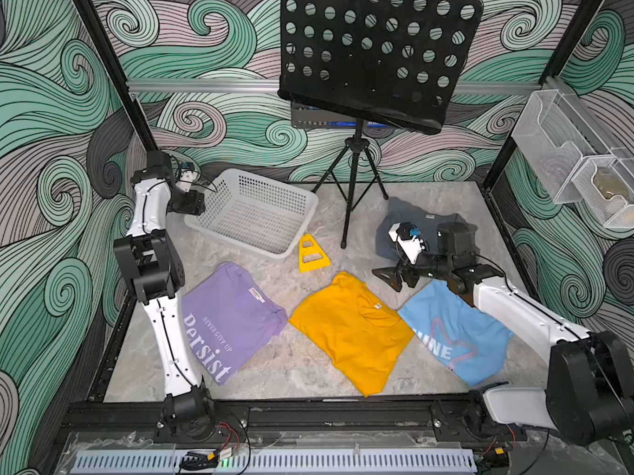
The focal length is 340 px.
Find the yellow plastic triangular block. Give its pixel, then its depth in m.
(312, 257), 1.026 m
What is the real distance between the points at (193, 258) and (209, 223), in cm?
12.3
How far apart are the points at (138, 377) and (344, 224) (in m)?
0.665
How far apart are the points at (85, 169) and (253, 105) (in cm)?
48.2
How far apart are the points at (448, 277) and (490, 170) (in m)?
0.742
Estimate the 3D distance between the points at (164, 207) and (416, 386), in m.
0.712
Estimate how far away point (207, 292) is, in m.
0.955
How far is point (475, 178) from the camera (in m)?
1.267
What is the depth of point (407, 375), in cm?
82.0
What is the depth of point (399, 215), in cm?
108.8
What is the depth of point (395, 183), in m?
1.265
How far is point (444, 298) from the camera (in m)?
0.932
